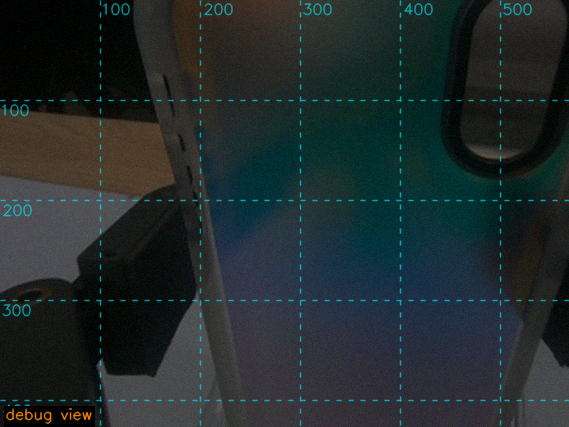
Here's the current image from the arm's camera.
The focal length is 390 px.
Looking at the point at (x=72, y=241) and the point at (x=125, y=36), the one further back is the point at (x=125, y=36).
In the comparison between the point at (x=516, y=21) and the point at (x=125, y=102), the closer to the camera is the point at (x=516, y=21).
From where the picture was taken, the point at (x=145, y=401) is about 21 cm away.
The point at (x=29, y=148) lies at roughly 42 cm from the camera.
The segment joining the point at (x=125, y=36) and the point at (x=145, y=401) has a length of 145 cm.
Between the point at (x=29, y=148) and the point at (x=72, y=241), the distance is 18 cm.
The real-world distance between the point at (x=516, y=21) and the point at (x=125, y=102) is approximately 146 cm.
